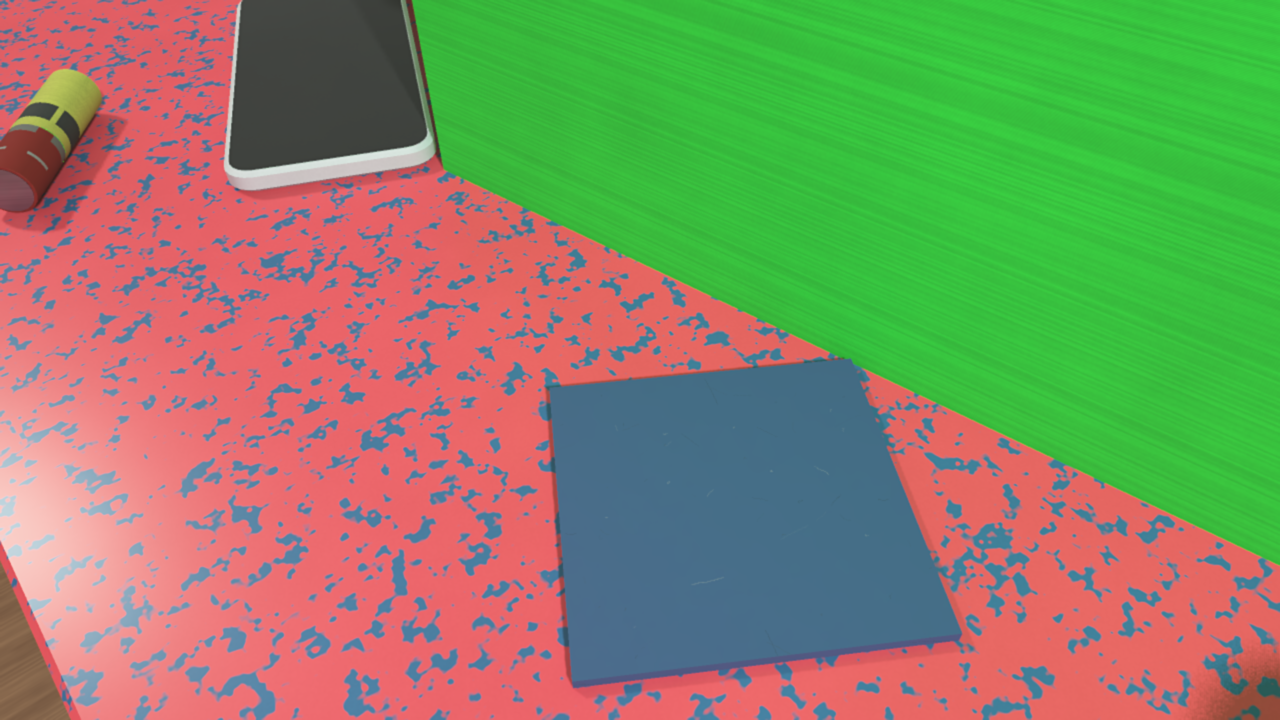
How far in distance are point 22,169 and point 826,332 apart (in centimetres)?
26.3

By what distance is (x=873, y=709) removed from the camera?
187 mm

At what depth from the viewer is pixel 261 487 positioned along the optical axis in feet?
0.746

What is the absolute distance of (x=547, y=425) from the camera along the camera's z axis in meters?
0.241

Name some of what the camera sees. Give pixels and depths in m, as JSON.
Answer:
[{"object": "tile", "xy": [735, 525], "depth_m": 0.215}]

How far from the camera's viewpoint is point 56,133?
319 mm

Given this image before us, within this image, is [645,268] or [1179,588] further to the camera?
[645,268]

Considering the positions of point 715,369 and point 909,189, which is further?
point 715,369

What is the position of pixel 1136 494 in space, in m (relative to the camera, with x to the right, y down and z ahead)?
(0.120, 0.032, 0.222)

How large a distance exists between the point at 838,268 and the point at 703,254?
44mm

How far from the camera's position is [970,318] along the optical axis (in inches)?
8.76

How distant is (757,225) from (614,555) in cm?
9.7

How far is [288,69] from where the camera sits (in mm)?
360

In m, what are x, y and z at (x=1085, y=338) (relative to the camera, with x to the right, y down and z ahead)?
(0.100, -0.005, 0.206)

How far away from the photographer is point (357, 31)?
38.3cm

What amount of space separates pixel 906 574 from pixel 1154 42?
11.7 cm

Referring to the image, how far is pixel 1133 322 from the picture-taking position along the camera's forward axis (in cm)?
19.7

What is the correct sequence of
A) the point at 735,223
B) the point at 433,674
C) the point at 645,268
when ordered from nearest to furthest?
the point at 433,674 < the point at 735,223 < the point at 645,268
